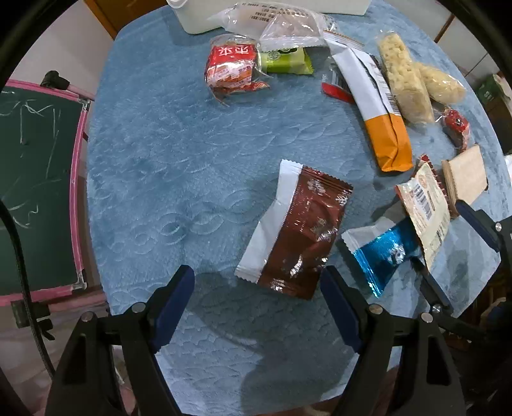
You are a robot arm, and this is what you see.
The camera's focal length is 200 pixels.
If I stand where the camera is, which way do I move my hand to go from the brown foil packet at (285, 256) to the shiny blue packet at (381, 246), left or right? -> Right.
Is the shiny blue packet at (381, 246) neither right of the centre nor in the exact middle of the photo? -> No.
